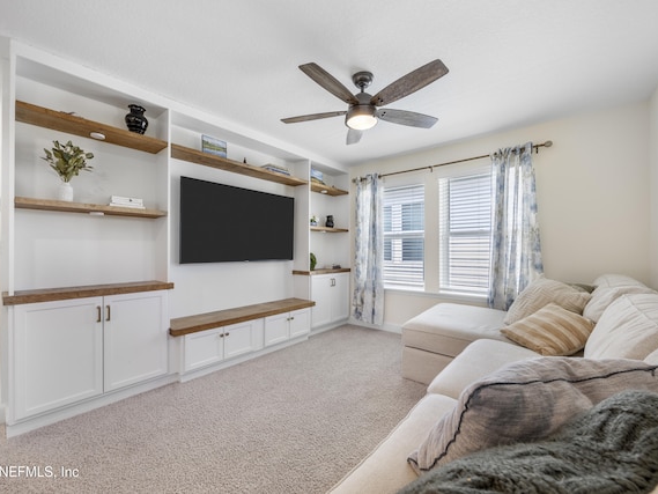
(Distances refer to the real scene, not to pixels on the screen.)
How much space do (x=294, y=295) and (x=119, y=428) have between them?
248 centimetres

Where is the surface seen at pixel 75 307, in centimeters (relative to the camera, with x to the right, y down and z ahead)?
(-182, 43, 203)

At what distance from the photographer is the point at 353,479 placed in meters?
0.88

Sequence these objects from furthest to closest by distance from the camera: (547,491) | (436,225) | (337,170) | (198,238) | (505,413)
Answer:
(337,170) > (436,225) > (198,238) > (505,413) > (547,491)

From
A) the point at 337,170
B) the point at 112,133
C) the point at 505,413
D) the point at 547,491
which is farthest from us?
the point at 337,170

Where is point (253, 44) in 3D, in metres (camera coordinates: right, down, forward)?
(-0.50, -1.35, 1.91)

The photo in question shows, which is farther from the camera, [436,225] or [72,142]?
[436,225]

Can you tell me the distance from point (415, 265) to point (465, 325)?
1.68 metres

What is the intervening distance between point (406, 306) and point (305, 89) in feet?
10.0

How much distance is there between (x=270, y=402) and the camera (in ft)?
7.41

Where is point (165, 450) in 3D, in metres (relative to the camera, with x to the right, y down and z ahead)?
(-0.97, 1.21, 1.70)

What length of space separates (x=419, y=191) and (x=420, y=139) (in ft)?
2.53

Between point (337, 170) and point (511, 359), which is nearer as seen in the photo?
point (511, 359)

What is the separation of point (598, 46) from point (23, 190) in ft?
13.6

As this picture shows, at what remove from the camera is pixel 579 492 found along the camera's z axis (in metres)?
0.46

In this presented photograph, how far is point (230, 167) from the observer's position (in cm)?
325

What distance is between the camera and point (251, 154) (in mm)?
3636

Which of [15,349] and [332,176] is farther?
[332,176]

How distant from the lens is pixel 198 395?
7.72 feet

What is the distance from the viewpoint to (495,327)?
2.43 m

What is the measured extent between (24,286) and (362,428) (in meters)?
2.64

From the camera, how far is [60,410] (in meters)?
1.98

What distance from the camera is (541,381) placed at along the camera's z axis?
707 mm
